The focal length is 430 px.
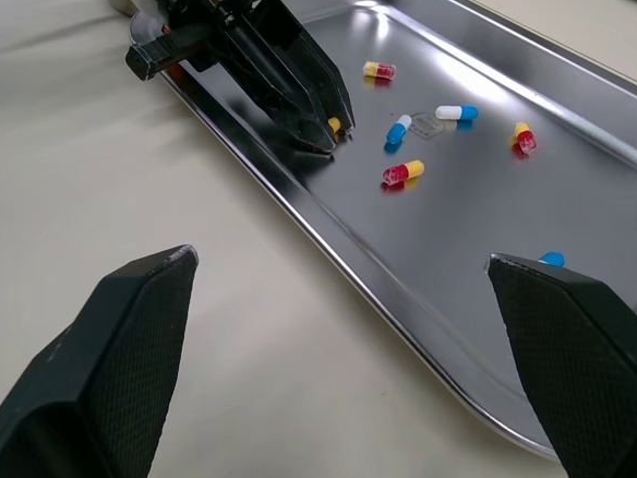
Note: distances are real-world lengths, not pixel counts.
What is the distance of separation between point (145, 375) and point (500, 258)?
76 mm

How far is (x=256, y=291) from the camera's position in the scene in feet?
0.513

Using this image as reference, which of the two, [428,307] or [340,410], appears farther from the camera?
[428,307]

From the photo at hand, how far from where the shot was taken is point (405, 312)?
5.24 inches

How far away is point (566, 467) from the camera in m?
0.074

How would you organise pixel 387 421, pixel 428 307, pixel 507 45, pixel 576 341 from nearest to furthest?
pixel 576 341
pixel 387 421
pixel 428 307
pixel 507 45

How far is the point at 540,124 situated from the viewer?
24.2cm

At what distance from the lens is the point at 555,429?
0.252ft

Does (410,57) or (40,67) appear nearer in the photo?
(40,67)

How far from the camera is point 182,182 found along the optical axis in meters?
0.186

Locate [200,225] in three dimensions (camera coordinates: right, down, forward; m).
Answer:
(-0.048, -0.006, 0.173)

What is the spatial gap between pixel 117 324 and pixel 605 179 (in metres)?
0.239

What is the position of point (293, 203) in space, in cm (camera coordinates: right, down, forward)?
(-0.9, -1.3, 15.5)

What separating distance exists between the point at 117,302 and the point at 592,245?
19.5 cm

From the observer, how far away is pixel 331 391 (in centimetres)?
13.7

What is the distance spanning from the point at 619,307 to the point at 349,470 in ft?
0.287

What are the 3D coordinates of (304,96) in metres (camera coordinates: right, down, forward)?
(-0.006, -0.064, 0.189)

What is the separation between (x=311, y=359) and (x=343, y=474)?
35 millimetres

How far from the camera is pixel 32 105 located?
20.7cm

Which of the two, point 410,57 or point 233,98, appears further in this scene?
point 410,57

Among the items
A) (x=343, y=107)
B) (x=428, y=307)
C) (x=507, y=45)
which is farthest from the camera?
(x=507, y=45)

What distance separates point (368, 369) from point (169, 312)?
8.0 centimetres

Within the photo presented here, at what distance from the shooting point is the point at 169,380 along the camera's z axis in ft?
0.274
